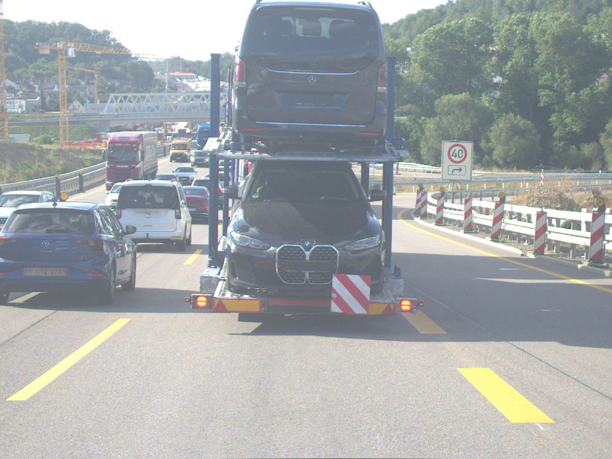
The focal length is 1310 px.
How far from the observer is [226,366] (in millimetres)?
12033

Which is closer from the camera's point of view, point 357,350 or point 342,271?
point 357,350

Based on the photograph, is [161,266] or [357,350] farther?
[161,266]

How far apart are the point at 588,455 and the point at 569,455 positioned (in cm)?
13

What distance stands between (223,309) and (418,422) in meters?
5.56

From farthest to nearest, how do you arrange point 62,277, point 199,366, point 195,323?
point 62,277 → point 195,323 → point 199,366

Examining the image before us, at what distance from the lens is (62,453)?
7.97 meters

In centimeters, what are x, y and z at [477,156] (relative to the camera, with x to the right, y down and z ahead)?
(699, -297, 5331)

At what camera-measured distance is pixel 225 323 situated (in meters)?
16.1

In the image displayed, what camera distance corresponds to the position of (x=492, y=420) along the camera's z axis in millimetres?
9210

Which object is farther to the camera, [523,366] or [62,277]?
[62,277]

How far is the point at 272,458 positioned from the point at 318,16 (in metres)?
8.00

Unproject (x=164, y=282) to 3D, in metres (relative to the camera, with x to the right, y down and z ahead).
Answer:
(-2.50, 0.93, 23.20)

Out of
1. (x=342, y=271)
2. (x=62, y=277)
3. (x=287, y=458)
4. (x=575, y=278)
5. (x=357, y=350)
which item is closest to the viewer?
(x=287, y=458)

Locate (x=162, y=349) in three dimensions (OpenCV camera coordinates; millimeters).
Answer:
(-1460, 1214, 13369)

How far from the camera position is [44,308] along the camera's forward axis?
17837mm

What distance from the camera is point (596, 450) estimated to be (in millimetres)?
8129

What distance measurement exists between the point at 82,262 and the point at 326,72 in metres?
4.73

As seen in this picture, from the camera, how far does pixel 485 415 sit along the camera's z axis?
368 inches

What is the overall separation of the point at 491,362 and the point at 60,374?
13.3 ft

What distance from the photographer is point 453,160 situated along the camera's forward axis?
5289 cm

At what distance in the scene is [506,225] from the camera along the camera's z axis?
39040 mm

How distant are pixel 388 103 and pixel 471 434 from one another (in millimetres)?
6854
